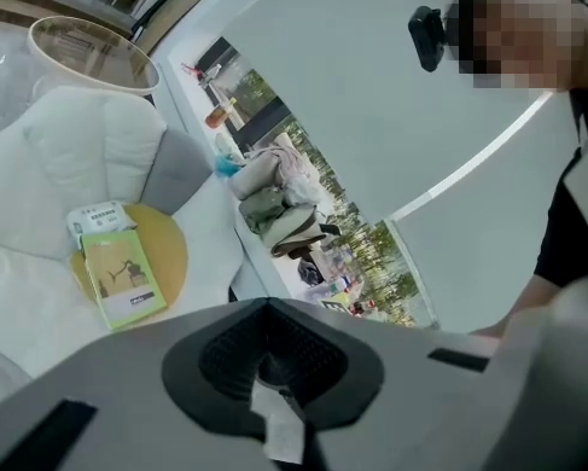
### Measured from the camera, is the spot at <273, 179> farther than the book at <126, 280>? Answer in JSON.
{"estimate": true}

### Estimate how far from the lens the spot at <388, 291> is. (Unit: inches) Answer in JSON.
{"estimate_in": 52.9}

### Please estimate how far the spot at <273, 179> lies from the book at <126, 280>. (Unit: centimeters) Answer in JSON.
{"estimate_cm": 64.5}

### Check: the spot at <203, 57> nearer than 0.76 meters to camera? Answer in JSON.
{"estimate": false}

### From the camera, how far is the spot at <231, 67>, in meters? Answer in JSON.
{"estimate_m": 1.143}

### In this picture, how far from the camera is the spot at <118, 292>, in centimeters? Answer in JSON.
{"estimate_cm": 31.3}

